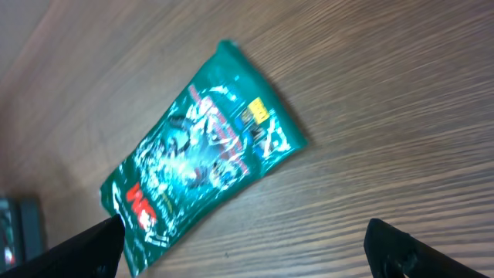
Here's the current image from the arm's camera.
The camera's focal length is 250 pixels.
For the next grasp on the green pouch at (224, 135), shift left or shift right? Left
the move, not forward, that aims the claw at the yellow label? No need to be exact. 1 cm right, 0 cm up
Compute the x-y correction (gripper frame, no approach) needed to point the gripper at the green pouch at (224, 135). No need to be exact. 2 cm left, 3 cm down
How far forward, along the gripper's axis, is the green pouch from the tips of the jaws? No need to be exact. 16 cm
